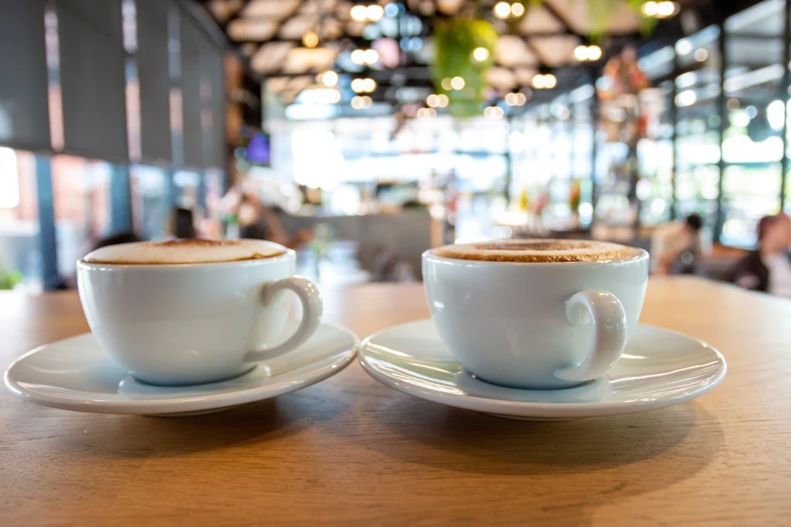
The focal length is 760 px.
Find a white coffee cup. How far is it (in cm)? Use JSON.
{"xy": [195, 316], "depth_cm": 32.8}
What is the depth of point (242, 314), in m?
0.338
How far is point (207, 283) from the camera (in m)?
0.326
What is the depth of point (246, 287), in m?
0.336
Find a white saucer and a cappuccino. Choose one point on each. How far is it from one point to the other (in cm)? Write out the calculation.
White saucer: pixel (622, 392), depth ~ 31.6 cm
Cappuccino: pixel (538, 251), depth ~ 33.1 cm
Gap in the image plane ~ 6.7 cm
Depth gap = 33.1 - 31.6 = 1.5 cm
Straight-line distance = sqrt(gap in the image plane**2 + depth gap**2) = sqrt(6.7**2 + 1.5**2) = 6.9 cm
